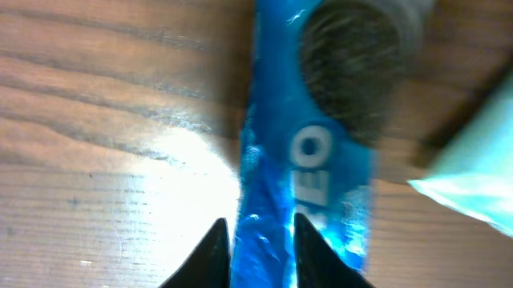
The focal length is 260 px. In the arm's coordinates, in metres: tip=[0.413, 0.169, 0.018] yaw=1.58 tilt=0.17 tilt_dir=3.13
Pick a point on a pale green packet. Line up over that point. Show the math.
Pale green packet: at (467, 183)
Spot straight below the gripper: (253, 238)
Gap right in the image ~ 0.083 m
Gap up in the image ~ 0.017 m
Image right, in the arm's axes = (cos(yaw), sin(yaw)) = (cos(1.58), sin(1.58)) = (-0.009, 1.000)
Image up, in the arm's axes = (-sin(yaw), cos(yaw)) = (-1.000, -0.009)
Move = gap right * image right + gap up * image up = 0.083 * (-0.009, 1.000) + 0.017 * (-1.000, -0.009) = (-0.018, 0.083) m
Target = tip + move = (0.413, 0.169) + (-0.018, 0.083) = (0.395, 0.252) m
Distance to move = sqrt((-0.018)**2 + 0.083**2) = 0.085 m
Lined up to begin with (within 0.02 m)? 0.085 >= 0.02, so no
